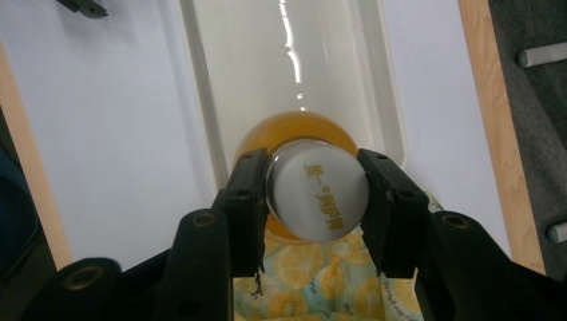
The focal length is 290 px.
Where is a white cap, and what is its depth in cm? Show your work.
Position in the image: (317, 183)
Endpoints: (269, 175), (365, 208)
Size in pixels = sqrt((365 - 269)**2 + (208 - 175)**2) = 102 px
True size ~ 3.2 cm
Distance from the camera = focal length * true size / size in pixels = 290 * 3.2 / 102 = 9.1 cm
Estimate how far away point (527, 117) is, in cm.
115.8
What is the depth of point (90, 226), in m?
0.28
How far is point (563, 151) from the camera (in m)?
1.20
